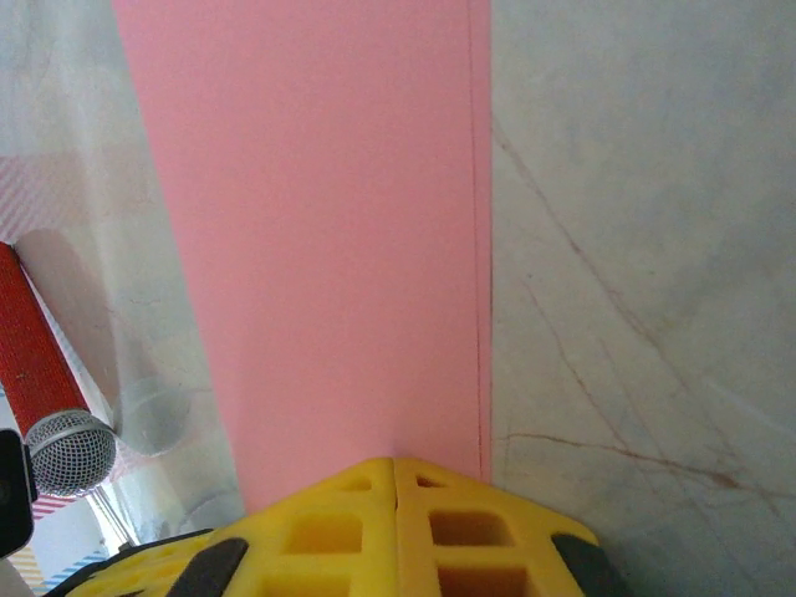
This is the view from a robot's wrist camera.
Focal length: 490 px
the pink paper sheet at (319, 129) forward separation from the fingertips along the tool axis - 0.4 in
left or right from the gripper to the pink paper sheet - left
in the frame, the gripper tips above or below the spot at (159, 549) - above
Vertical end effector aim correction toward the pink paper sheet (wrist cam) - up
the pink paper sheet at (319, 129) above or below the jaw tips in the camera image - above
